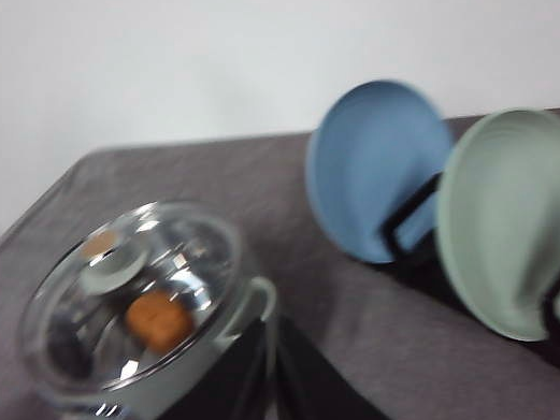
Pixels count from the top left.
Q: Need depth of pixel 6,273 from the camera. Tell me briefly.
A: The camera is 0.836 m from pixel 6,273.
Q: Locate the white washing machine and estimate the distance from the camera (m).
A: This photo doesn't show any white washing machine.
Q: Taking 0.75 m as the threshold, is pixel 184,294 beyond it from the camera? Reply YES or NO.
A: NO
